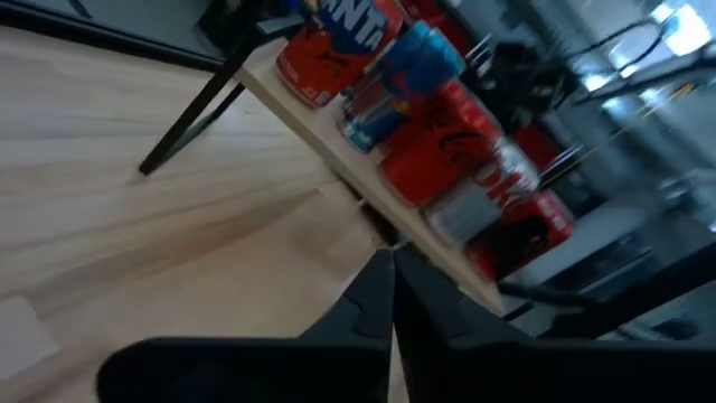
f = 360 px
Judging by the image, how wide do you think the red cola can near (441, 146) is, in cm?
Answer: 8.3 cm.
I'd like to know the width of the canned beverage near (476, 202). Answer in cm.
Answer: 5.6 cm.
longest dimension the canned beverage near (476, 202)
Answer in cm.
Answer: 12.3 cm.
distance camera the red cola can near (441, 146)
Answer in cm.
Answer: 35.9 cm.
